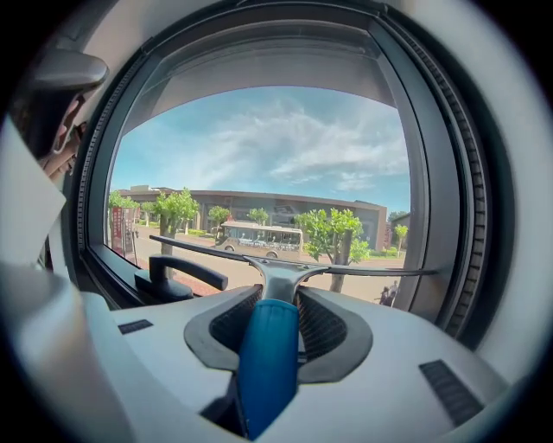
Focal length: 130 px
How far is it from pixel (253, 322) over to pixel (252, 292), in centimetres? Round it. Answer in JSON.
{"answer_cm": 2}
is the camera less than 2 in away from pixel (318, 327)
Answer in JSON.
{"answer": false}
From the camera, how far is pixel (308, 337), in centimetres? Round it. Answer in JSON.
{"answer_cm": 8}
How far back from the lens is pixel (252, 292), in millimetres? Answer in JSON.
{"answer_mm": 88}
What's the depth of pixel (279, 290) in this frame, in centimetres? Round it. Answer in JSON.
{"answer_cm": 9}
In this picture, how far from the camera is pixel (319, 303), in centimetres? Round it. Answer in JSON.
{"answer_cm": 7}
